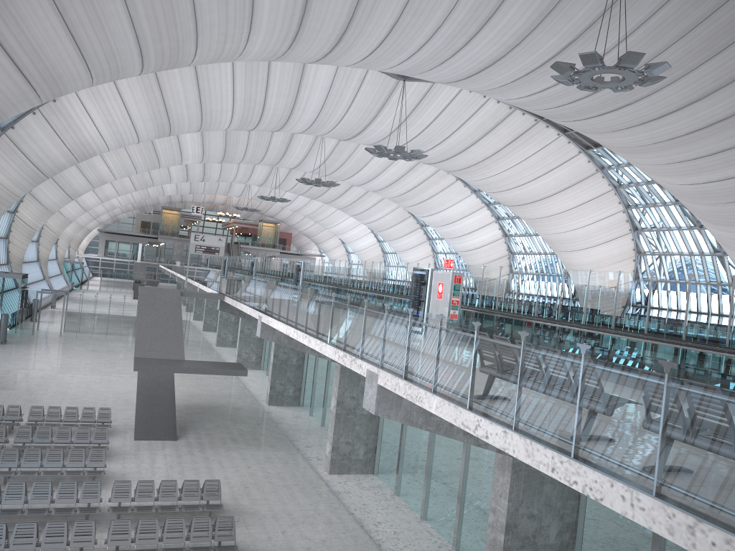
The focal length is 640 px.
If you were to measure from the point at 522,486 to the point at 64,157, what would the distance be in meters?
37.5

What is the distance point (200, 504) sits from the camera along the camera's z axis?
624 inches

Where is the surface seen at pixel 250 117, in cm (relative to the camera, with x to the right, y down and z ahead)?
(-794, -1077, 4332)

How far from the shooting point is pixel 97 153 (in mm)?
42062

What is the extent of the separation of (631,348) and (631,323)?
230 centimetres

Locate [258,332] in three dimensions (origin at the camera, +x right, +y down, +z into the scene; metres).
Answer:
(-3.46, 1.80, 20.13)

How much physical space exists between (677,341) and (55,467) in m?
16.1

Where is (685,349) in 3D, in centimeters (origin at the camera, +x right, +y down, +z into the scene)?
(524, 121, 1049)

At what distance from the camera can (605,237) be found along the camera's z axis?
52.0 m

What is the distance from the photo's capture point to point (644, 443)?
505 cm

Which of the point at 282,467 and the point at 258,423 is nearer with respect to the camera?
the point at 282,467

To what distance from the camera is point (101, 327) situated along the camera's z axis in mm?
45516

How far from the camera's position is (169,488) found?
15.7m

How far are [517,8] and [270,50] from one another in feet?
34.6

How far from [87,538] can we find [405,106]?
3542cm

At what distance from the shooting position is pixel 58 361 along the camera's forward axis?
3514 cm

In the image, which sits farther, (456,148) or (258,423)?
(456,148)

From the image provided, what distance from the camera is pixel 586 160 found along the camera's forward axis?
46.8 meters

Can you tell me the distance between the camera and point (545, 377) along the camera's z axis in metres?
6.30

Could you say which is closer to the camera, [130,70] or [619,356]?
[619,356]

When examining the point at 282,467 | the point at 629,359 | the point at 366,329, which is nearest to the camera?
the point at 629,359

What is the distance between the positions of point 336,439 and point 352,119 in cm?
2894

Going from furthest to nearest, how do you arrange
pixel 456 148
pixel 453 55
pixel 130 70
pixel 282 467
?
pixel 456 148, pixel 453 55, pixel 130 70, pixel 282 467
